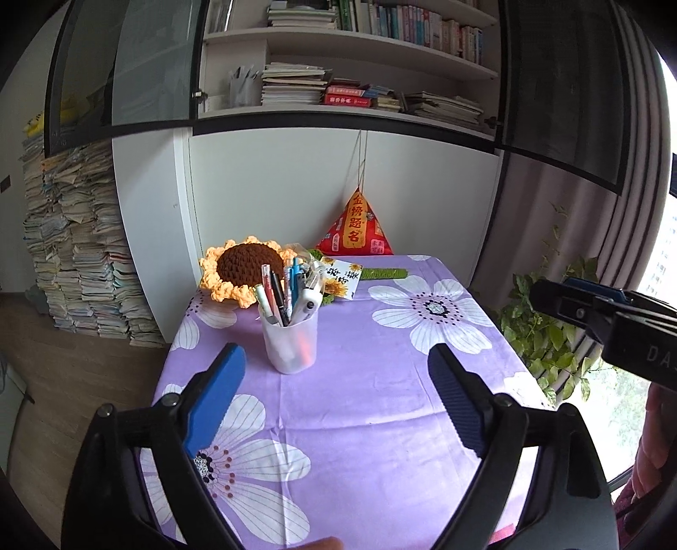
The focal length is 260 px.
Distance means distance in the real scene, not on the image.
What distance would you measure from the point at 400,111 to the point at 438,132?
151 mm

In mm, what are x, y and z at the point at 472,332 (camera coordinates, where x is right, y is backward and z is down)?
(247, -431, 105)

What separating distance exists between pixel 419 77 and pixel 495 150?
463 mm

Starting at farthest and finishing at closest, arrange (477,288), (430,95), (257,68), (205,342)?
(477,288) → (430,95) → (257,68) → (205,342)

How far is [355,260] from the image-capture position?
62.5cm

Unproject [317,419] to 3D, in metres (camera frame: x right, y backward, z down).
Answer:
(-0.028, -0.284, 0.175)

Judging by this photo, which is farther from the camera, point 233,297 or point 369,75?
point 369,75

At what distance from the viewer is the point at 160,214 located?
619 millimetres

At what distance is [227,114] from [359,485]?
0.85 m

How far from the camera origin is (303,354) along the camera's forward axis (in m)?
0.33

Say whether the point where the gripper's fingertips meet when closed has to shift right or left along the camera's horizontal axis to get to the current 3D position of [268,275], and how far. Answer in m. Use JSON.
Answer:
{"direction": "left", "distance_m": 0.092}

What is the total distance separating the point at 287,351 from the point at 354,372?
0.10m

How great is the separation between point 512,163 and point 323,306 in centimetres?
91.6

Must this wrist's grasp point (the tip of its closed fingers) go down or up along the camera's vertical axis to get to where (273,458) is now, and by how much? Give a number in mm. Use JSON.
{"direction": "down", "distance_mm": 170}

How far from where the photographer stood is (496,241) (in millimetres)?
931

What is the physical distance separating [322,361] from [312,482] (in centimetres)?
18.2

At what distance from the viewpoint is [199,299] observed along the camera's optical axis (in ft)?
1.50

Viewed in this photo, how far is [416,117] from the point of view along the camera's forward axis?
0.68m

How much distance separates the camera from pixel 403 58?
2.254ft

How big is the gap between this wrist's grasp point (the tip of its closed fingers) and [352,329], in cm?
30.4

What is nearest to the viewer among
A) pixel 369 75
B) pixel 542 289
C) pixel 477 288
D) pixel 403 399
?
pixel 542 289

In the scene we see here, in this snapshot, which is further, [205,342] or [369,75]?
[369,75]

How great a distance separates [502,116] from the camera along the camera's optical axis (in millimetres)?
674

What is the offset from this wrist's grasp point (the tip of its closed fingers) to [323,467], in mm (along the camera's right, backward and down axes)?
(-19, -99, 176)

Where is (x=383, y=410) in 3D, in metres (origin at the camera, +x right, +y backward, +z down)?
(0.057, -0.299, 0.173)

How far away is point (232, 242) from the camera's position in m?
0.54
